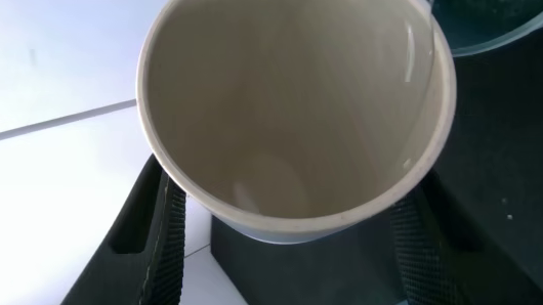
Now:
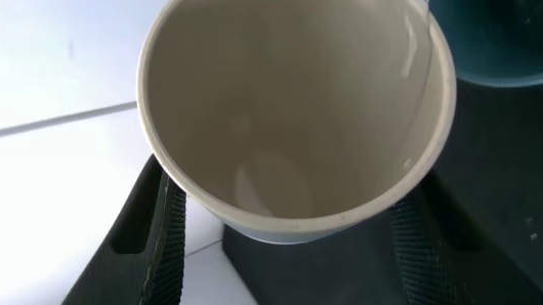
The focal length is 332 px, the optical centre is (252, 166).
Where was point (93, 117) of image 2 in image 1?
[66, 123]
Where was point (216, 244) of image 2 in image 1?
[205, 248]
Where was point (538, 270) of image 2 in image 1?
[516, 251]
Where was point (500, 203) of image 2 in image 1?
[475, 186]
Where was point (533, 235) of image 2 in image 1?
[509, 216]
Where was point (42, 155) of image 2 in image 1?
[15, 164]
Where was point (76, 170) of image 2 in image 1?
[52, 179]
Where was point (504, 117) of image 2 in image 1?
[474, 98]
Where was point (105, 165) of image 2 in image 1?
[82, 172]
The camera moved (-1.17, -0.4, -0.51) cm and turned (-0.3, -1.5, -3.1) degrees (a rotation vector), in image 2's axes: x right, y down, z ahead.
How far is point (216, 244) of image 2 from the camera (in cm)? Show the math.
Same point in image 1: (205, 248)
Lens distortion: small
Without the rotation = (205, 248) rotated by (0.3, 1.5, 3.1) degrees = (210, 243)
Disparity in x = 210 − 216 = -6 px, too small to triangulate
Estimated depth ≈ 70.9 cm
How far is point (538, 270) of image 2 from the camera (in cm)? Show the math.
Same point in image 1: (516, 251)
Lens distortion: small
Without the rotation = (516, 251) rotated by (0.3, 1.5, 3.1) degrees = (525, 266)
Disparity in x = 525 − 538 = -13 px
Pixels from centre = 525 − 252 = 273 px
Depth = (focal length × move right − pixels from centre × move ahead) / disparity = (332 × (-1.17) − 273 × (-0.51)) / (-13) = (-388.44 − (-139.23)) / (-13) = -249.21 / (-13) = 19.2 cm
